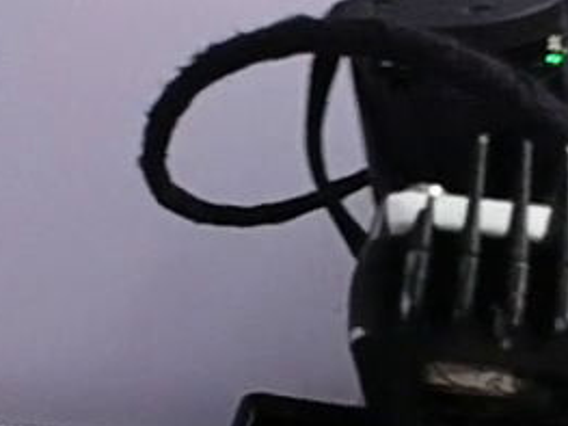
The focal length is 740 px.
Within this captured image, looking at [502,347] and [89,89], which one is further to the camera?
[89,89]

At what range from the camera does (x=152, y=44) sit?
635mm

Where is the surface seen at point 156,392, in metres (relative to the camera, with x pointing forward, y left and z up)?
(0.752, 0.137, -0.184)

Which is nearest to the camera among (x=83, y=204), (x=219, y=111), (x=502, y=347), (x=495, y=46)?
(x=502, y=347)

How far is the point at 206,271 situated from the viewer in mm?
697

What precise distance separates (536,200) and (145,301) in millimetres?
662

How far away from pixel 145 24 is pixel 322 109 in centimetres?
46.5

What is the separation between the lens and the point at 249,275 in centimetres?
69.2

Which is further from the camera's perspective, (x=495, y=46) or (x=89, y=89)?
(x=89, y=89)

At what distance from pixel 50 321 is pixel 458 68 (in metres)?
0.704

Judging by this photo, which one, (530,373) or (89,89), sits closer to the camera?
(530,373)

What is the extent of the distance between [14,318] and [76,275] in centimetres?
10.0

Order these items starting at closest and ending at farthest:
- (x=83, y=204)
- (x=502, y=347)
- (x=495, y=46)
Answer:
(x=502, y=347) → (x=495, y=46) → (x=83, y=204)

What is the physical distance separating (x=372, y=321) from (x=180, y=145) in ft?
1.943

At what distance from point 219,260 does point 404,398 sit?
1.978 ft

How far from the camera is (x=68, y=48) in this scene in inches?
25.49

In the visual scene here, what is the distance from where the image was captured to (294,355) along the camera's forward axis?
2.338ft

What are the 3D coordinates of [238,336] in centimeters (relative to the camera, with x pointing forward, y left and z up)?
(71.5, 4.5, -11.9)

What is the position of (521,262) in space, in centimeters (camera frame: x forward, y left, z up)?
(7.1, -2.4, -0.5)

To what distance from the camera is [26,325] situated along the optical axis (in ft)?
2.466

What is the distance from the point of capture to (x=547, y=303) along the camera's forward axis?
0.071m

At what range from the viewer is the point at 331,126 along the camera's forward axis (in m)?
0.632

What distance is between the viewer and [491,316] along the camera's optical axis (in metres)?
0.072
